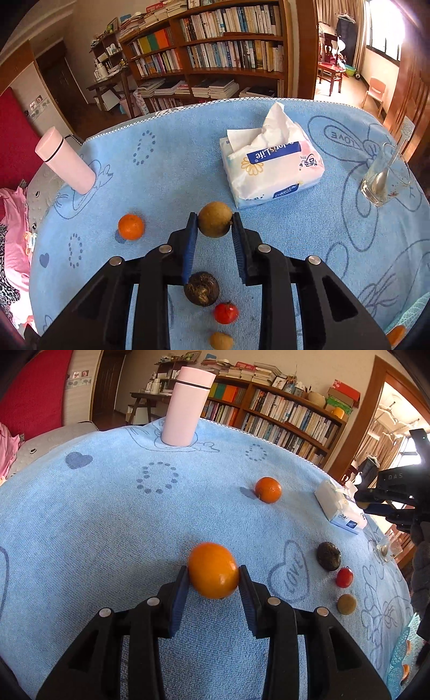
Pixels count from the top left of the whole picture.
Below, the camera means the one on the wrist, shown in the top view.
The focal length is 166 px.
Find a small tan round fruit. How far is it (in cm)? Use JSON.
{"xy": [215, 219], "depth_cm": 11.4}
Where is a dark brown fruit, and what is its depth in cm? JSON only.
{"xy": [202, 288], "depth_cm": 14.4}
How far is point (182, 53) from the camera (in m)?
1.044
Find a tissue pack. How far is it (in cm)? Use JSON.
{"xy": [271, 167], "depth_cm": 18.1}
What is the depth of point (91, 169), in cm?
32.0
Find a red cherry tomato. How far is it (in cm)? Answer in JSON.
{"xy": [226, 313], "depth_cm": 12.6}
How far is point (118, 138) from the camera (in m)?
0.326
